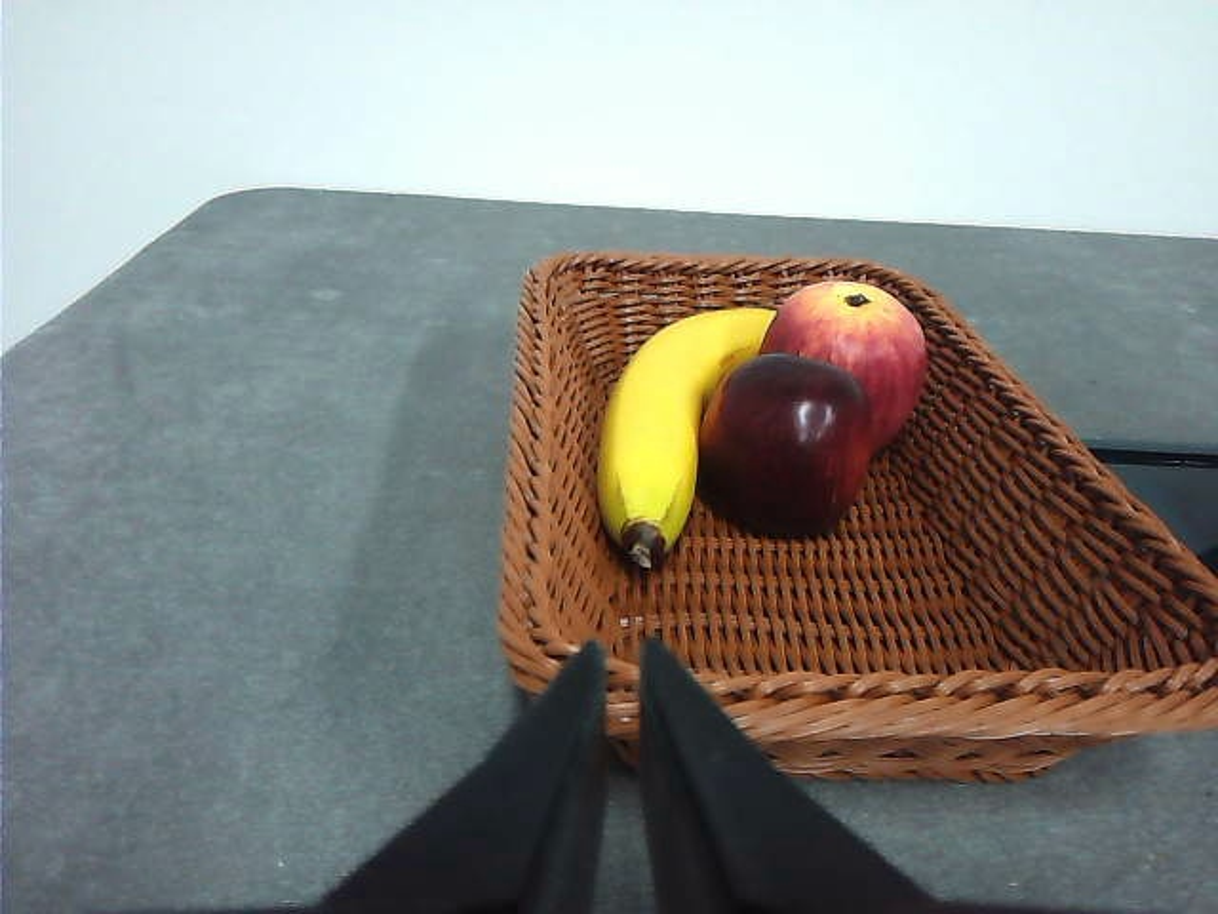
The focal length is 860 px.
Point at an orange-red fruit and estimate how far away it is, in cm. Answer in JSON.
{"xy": [857, 341], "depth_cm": 34.1}
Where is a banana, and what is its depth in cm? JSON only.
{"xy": [665, 429], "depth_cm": 32.1}
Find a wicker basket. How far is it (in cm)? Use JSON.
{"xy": [1066, 574], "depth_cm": 27.5}
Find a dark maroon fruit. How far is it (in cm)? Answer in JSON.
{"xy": [790, 444], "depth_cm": 30.5}
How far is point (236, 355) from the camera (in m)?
0.46
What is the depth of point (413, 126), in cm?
69.2
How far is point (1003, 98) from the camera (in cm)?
68.9
